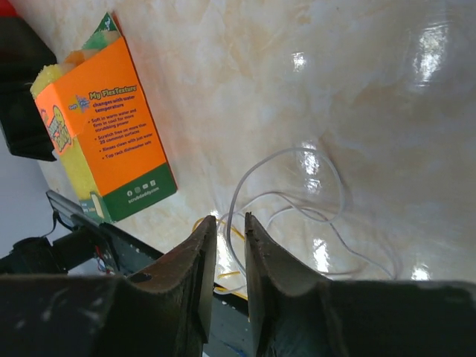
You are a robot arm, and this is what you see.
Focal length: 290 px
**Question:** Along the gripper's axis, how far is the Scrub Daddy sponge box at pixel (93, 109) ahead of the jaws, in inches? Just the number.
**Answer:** 4

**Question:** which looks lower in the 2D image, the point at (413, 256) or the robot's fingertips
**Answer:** The point at (413, 256)

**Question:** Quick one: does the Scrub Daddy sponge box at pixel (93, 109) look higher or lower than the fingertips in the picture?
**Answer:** Higher

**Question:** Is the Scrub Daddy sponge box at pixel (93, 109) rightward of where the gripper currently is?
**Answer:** No

